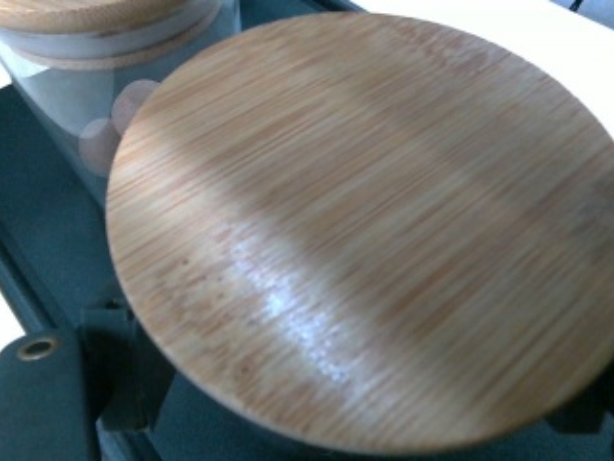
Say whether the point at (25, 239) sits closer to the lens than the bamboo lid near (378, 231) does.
no
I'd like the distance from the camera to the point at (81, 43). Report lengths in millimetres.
Somewhere near 83 millimetres.
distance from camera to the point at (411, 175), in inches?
I'd estimate 2.0 inches.
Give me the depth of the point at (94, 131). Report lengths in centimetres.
10.7 centimetres, roughly.
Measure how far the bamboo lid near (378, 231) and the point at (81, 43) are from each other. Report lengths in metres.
The distance is about 0.075 metres.
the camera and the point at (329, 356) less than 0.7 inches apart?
no
